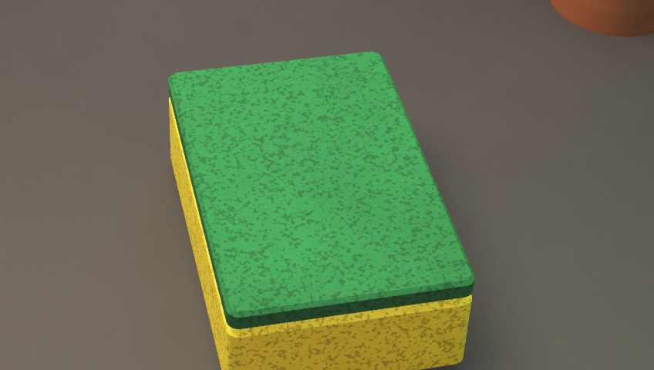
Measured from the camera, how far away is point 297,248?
0.39m

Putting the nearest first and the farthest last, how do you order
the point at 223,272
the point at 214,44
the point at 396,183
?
1. the point at 223,272
2. the point at 396,183
3. the point at 214,44

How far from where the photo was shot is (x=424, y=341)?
1.283 feet

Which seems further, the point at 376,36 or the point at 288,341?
the point at 376,36

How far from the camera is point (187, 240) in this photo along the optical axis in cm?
43.2

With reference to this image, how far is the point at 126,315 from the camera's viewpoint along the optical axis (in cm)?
41.0

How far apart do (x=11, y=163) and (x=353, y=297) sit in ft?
0.42

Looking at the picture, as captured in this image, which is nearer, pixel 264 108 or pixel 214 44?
pixel 264 108

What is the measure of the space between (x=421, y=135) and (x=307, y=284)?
0.11 m

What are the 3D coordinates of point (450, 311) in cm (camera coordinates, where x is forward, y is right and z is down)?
(38.6, 3.0, 3.1)

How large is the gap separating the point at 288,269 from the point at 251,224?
0.060 ft

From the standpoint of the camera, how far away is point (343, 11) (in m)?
0.52

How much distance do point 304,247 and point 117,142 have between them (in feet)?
0.32

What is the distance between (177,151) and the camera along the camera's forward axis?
433mm

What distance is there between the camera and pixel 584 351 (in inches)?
16.05

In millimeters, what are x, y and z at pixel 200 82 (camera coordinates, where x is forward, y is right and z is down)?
(433, -35, -28)

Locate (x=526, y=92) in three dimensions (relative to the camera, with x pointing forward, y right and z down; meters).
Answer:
(0.487, 0.062, -0.029)

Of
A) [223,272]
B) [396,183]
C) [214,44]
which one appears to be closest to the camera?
[223,272]

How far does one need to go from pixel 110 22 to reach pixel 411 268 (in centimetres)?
16.9

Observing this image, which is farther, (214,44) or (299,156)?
(214,44)

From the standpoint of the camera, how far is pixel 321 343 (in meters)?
0.38

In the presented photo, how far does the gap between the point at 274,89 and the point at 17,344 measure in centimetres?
9.9

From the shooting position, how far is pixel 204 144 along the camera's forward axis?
414 millimetres
